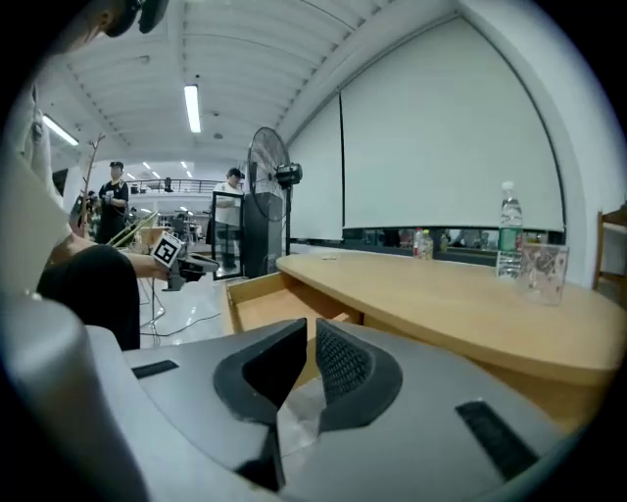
Q: Depth of the point at (256, 275) from the viewer in cm?
A: 171.3 cm
Q: Depth of the point at (247, 131) from the viewer in cm?
A: 255.3 cm
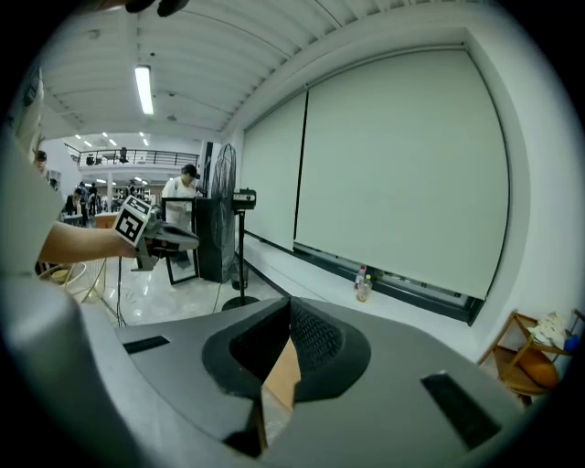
Q: Depth of the point at (293, 172) from the viewer in cm?
A: 147.7 cm
Q: Depth of the point at (381, 177) from the viewer in cm?
A: 85.4 cm
